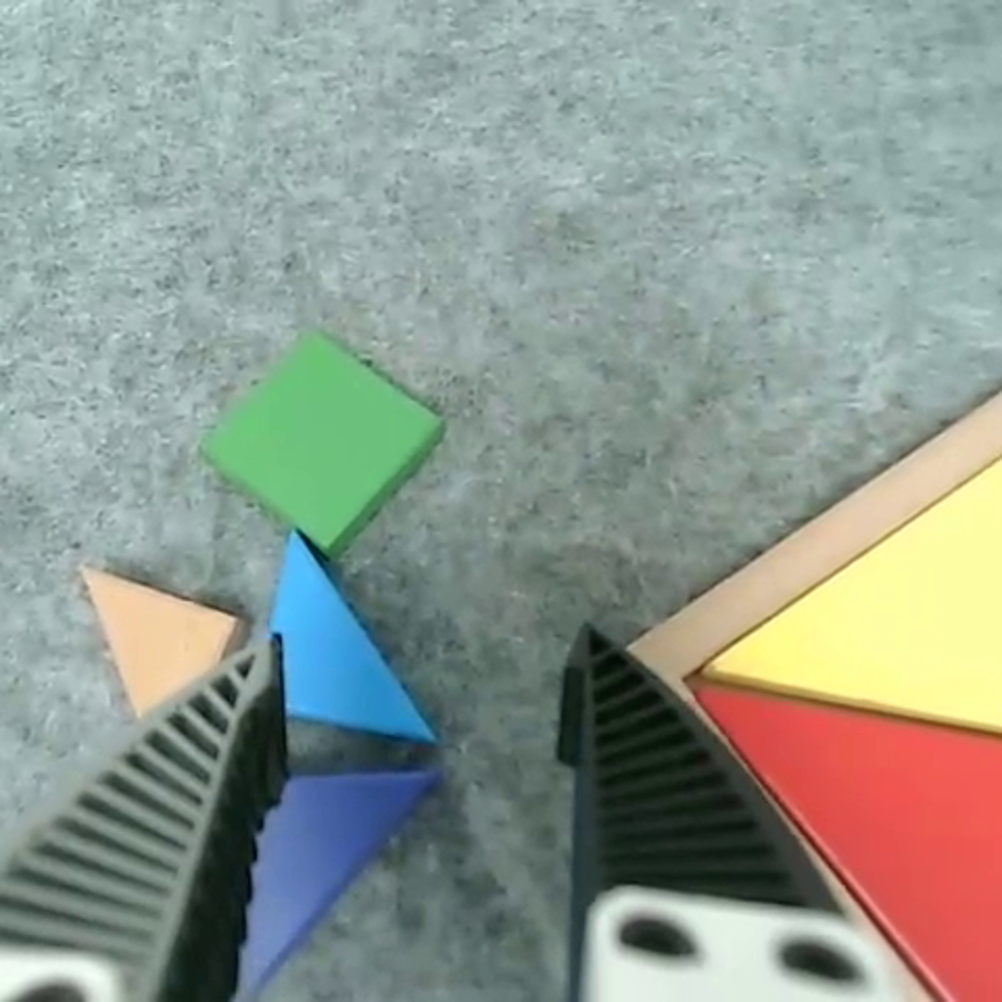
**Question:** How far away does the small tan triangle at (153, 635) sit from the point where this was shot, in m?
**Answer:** Estimated at 0.162 metres.

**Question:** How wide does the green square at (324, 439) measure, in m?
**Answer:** Looks like 0.033 metres.

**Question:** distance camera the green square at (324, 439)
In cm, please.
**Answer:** Around 17.1 centimetres.

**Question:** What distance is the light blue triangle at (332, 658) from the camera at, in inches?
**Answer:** Depth: 6.2 inches.

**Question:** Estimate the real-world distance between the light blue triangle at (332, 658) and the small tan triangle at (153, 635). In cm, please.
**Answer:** They're about 3.1 centimetres apart.

